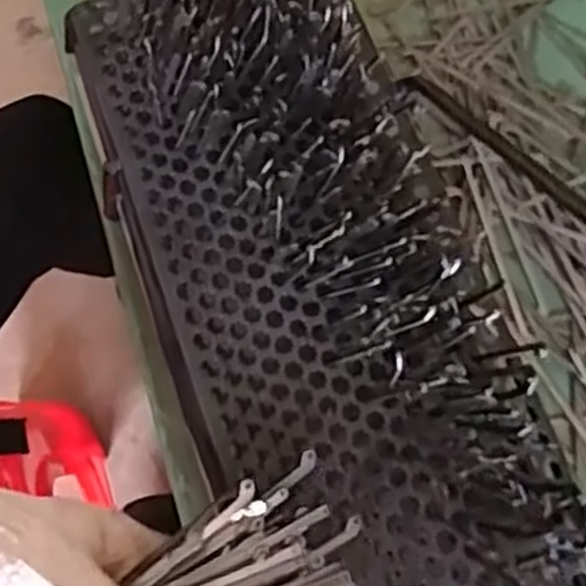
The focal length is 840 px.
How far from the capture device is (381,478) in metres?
0.384

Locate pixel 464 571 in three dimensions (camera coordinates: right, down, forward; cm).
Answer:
(6.5, 10.9, 37.7)

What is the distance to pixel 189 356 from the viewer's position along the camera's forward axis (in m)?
0.376

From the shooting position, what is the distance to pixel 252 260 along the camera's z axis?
391 mm

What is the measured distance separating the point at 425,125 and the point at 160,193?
0.646 feet

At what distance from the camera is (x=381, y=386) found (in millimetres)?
388

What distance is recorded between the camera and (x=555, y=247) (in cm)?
51.0

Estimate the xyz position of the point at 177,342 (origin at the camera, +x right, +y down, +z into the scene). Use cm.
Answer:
(-5.2, 2.2, 37.8)

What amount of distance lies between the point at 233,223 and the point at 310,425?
9.5cm

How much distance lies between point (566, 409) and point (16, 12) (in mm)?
967

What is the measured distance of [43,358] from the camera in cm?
103.5

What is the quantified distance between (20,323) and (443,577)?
0.768m

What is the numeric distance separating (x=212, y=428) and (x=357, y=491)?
0.065 metres

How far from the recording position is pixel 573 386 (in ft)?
1.619

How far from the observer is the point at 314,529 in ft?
1.194

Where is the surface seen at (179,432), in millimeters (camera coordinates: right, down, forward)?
(-59, 69, 437)

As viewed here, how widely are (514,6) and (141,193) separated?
303 mm

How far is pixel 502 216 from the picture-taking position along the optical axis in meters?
0.508
